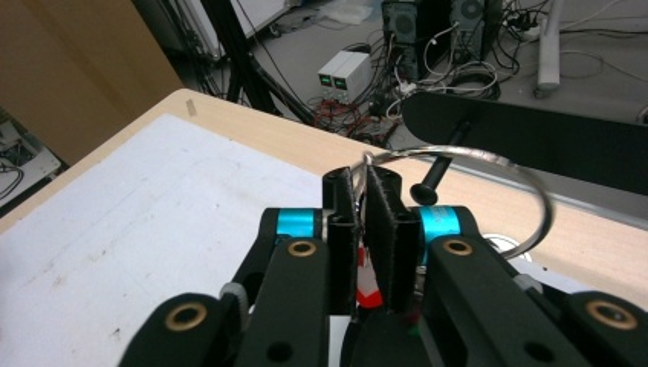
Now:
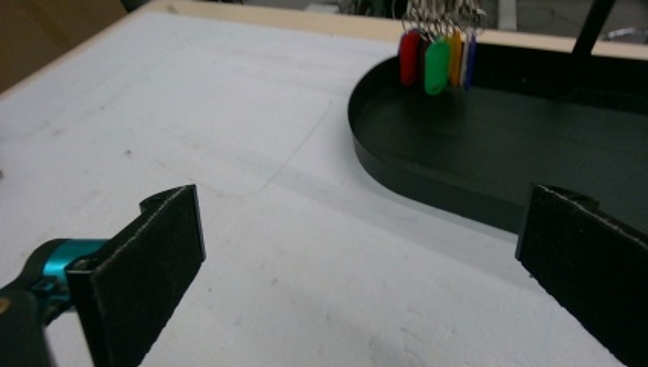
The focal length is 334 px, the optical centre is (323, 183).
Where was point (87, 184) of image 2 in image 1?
out of view
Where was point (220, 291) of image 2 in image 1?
out of view
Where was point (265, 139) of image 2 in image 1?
hidden
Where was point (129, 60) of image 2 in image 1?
[139, 184]
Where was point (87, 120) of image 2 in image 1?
[88, 268]
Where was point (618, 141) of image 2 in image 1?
out of view
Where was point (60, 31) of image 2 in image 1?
[104, 81]
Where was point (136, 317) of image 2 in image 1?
on the gripper
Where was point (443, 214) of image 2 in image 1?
out of view
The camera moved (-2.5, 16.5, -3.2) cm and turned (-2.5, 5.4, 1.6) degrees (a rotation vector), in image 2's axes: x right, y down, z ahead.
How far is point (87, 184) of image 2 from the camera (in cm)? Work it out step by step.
In image 1: out of view, so can't triangulate
Depth ≈ 31.5 cm
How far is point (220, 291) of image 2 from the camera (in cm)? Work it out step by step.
In image 1: out of view, so can't triangulate
Depth ≈ 22.0 cm
